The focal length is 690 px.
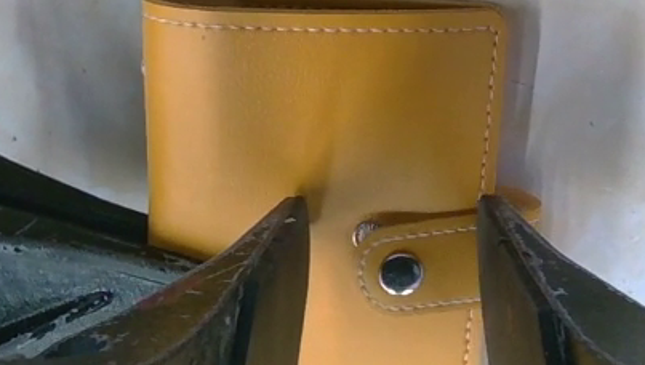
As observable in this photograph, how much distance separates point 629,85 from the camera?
134 millimetres

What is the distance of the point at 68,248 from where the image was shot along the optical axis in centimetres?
15.0

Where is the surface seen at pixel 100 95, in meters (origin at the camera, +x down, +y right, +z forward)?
(-0.025, -0.062, 0.204)

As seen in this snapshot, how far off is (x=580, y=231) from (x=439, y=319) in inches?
1.46

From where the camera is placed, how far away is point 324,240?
0.152 m

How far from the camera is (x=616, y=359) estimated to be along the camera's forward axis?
6.6 cm

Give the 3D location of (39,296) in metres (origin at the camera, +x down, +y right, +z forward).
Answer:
(0.023, -0.057, 0.154)

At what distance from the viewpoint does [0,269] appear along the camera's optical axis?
0.149 metres

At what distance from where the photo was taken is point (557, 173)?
5.84 inches

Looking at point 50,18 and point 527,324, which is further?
point 50,18

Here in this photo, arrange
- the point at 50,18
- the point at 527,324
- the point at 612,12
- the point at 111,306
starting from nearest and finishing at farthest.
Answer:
the point at 527,324, the point at 612,12, the point at 111,306, the point at 50,18

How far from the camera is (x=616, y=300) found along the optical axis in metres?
0.088

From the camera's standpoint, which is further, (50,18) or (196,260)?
(50,18)

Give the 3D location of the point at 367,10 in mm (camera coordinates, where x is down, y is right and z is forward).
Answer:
(-36, 10, 144)

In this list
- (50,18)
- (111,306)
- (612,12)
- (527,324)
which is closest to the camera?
(527,324)

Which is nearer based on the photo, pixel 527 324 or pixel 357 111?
pixel 527 324

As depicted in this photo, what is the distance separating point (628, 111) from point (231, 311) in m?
0.093

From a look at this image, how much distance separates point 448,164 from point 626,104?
0.128 ft

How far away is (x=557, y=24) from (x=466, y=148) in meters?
0.032

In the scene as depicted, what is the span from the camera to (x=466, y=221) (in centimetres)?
14.5

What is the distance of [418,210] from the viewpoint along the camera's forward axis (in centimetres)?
14.7

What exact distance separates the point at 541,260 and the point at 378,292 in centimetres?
5.6

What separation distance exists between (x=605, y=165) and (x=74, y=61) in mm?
148
